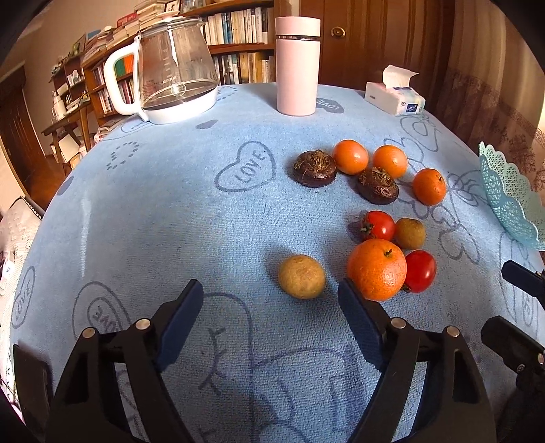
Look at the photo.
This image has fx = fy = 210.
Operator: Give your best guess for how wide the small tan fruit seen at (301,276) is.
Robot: 3 centimetres
